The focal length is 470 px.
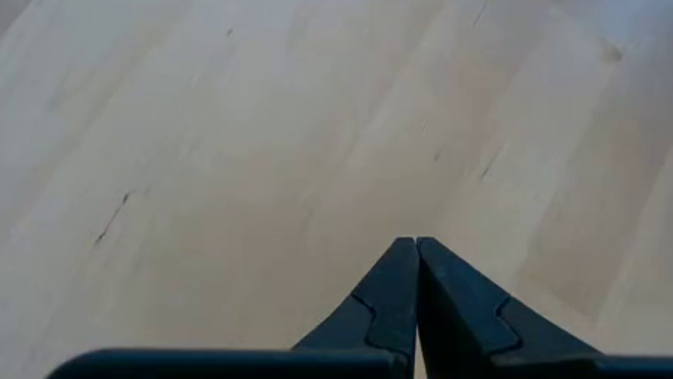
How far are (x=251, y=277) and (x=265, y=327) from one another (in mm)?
21

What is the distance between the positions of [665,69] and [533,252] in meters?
0.127

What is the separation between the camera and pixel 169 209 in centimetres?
19.2

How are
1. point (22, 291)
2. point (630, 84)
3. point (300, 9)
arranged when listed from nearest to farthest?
point (22, 291)
point (300, 9)
point (630, 84)

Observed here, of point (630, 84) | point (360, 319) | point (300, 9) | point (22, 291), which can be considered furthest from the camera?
point (630, 84)

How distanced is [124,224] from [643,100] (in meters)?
0.254

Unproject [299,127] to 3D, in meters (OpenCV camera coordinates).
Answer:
(-0.016, -0.027, 0.203)

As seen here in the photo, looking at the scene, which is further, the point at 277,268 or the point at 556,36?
the point at 556,36

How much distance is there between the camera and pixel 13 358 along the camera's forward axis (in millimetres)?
180

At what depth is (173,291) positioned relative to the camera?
7.46 inches

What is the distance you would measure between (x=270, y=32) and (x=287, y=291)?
11.2 cm

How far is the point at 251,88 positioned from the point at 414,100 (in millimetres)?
73

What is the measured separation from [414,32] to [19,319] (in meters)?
0.199

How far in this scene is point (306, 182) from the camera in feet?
0.660

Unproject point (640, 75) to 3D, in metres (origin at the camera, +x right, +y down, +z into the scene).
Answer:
(0.160, -0.060, 0.232)

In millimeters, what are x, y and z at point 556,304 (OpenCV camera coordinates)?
(103, 54, 212)

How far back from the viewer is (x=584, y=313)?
21.4 cm

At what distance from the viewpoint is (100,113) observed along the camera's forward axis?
19.2 centimetres

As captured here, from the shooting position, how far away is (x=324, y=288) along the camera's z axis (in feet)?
0.649

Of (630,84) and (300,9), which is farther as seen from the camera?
(630,84)

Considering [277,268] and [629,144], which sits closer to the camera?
[277,268]

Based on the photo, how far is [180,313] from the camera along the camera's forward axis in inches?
7.45

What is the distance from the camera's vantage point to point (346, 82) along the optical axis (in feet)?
0.682
